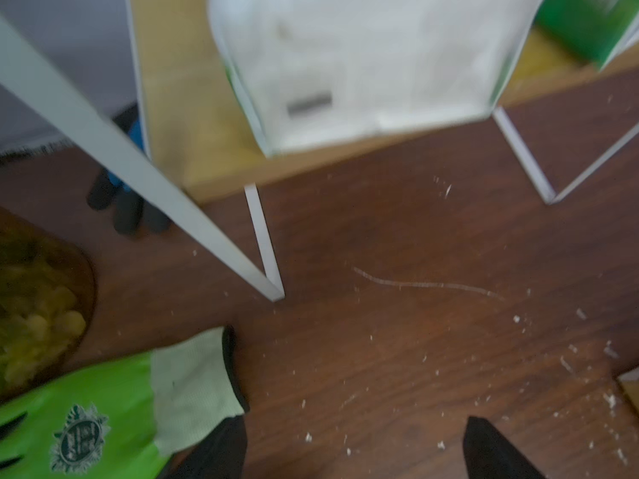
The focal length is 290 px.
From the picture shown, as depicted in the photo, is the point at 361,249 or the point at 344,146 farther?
the point at 361,249

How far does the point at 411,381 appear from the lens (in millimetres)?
223

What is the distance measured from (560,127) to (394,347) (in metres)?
0.284

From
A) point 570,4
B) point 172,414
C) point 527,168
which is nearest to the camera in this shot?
point 570,4

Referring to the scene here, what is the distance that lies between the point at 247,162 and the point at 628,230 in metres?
0.348

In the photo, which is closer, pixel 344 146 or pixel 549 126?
pixel 344 146

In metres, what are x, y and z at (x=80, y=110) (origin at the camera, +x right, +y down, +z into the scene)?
(-0.061, -0.031, 0.082)

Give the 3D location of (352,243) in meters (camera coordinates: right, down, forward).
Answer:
(0.032, 0.005, 0.270)

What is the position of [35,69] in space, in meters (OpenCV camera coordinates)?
(-0.062, -0.035, 0.073)

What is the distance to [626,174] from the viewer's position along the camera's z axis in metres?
0.265

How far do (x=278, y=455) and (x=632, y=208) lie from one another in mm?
386

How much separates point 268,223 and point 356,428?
7.28 inches

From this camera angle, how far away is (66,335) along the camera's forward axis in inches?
9.95

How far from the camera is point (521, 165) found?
280 mm

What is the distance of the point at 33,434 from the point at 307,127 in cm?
29.4

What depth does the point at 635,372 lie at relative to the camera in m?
0.198

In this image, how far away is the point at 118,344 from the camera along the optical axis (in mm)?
260

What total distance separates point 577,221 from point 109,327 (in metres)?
0.440

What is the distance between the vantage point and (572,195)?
0.864 feet

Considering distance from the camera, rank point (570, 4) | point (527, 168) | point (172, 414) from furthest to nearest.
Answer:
point (527, 168) → point (172, 414) → point (570, 4)

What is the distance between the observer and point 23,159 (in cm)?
34.7

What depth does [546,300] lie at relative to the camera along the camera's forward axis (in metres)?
0.232

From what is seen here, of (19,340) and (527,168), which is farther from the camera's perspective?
(527,168)
